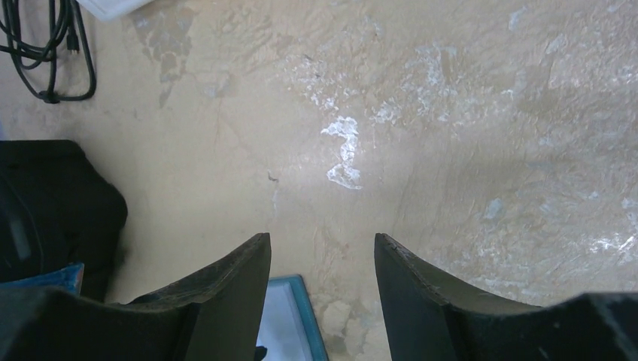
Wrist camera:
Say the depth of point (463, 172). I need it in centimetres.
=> 22.3 centimetres.
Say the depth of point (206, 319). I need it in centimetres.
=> 6.7 centimetres.
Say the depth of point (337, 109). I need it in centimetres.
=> 26.3 centimetres.
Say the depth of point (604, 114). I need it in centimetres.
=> 17.9 centimetres.
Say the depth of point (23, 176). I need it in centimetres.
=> 39.2 centimetres.
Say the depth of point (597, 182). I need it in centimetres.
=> 18.6 centimetres.
